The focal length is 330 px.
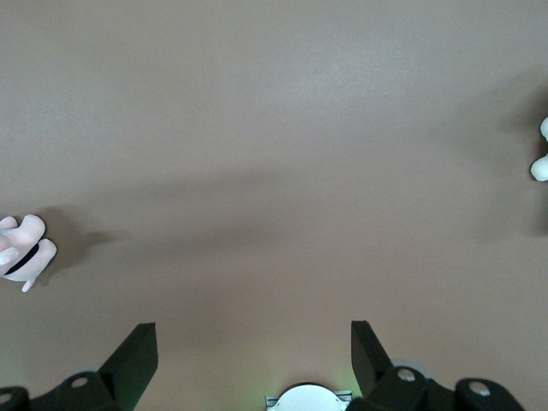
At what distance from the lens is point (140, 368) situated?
0.431 ft

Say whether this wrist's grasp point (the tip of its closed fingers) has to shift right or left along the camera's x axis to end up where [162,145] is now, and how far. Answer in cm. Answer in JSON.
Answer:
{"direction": "left", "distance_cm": 19.0}

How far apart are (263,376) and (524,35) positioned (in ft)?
2.554

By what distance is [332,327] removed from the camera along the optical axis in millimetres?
663

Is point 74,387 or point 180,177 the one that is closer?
point 74,387

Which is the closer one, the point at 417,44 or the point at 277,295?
the point at 417,44

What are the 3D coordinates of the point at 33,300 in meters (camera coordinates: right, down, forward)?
(-0.494, 0.190, 0.668)

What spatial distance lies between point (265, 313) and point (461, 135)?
0.486m

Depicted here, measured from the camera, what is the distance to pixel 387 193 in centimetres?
59.2

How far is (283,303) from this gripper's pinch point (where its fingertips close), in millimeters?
507

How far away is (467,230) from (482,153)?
0.461 ft

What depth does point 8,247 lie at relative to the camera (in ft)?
1.752

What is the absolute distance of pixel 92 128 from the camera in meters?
0.579

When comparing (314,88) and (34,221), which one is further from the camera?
(34,221)

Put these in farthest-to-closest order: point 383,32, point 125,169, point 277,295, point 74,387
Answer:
point 277,295 → point 125,169 → point 383,32 → point 74,387

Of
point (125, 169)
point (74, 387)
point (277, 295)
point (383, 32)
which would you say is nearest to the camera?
point (74, 387)

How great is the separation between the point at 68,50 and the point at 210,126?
263 mm

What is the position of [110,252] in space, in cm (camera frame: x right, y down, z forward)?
(-32.1, 8.8, 63.7)

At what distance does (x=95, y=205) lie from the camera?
24.18 inches

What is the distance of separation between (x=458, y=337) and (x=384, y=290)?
0.615 ft

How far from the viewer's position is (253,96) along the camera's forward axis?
0.557 m

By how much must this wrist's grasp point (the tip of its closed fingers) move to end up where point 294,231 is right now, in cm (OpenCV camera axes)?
(4.4, -1.4, 45.1)

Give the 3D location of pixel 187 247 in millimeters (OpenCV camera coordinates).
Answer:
(-169, 76, 629)

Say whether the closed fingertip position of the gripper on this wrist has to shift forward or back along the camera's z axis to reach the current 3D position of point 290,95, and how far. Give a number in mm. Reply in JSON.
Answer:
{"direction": "forward", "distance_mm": 391}

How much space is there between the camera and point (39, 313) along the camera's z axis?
67.6 centimetres

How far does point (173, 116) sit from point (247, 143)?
0.442 feet

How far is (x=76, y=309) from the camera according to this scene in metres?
0.671
